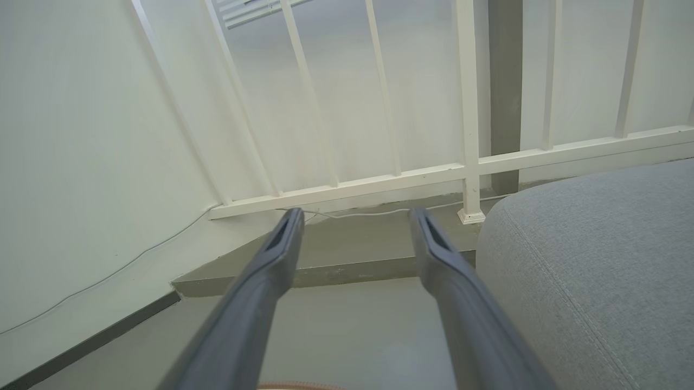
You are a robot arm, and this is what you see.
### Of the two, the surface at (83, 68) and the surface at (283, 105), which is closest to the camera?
the surface at (83, 68)

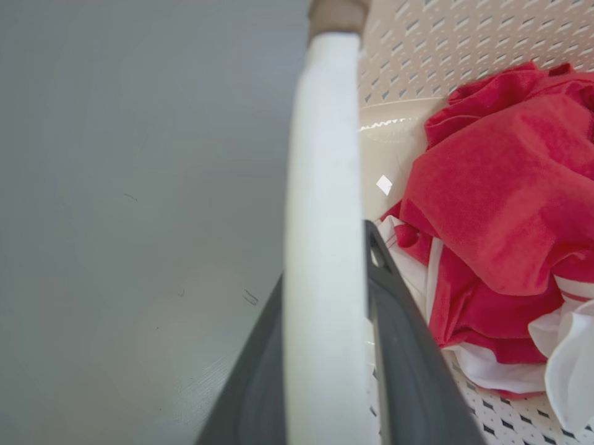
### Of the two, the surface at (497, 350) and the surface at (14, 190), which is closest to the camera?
the surface at (497, 350)

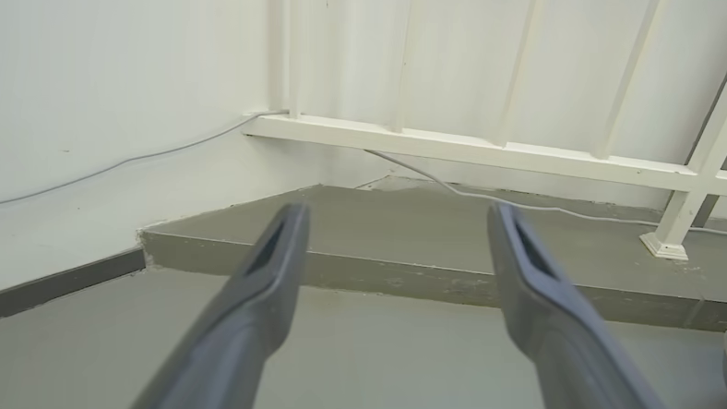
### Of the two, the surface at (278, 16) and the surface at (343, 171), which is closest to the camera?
the surface at (278, 16)

